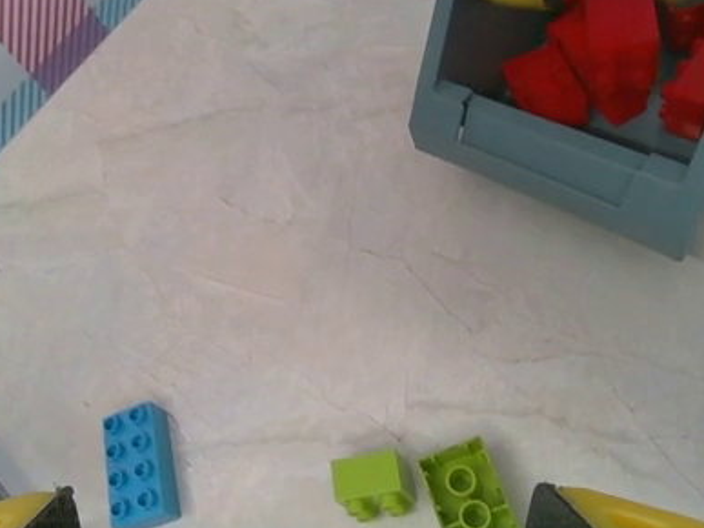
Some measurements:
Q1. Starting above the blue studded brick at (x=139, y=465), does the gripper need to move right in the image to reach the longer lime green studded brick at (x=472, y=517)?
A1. Yes

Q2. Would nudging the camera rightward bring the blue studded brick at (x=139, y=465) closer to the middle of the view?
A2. No

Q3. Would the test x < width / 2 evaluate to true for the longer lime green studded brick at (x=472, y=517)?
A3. No

